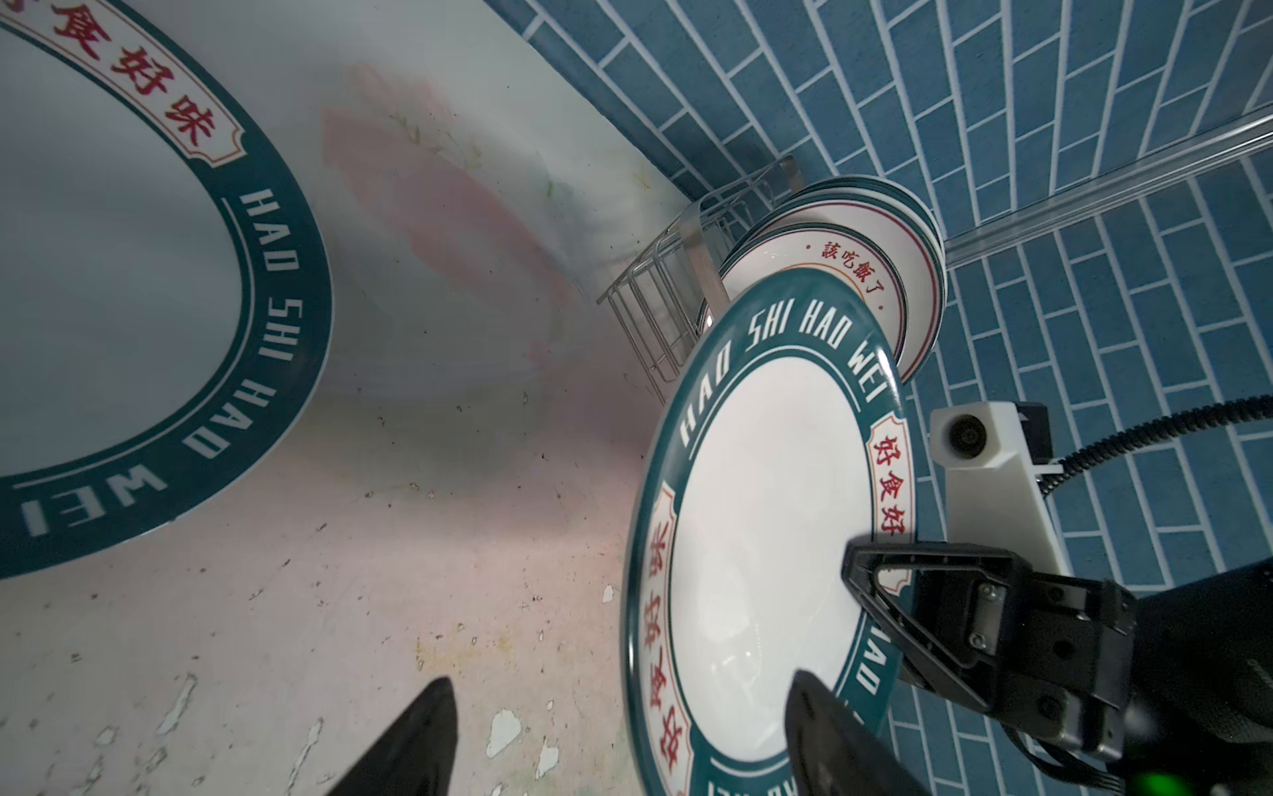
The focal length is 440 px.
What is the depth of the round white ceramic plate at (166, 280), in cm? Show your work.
Real span ≈ 15.8 cm
Opposite edges: (166, 37), (166, 522)
Span in pixels = 522 - 37 = 485 px
Depth = focal length × real span / span in pixels = 440 × 15.8 / 485 = 14.3 cm
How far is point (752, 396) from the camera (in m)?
0.144
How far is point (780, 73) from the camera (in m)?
0.432
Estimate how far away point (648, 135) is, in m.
0.485
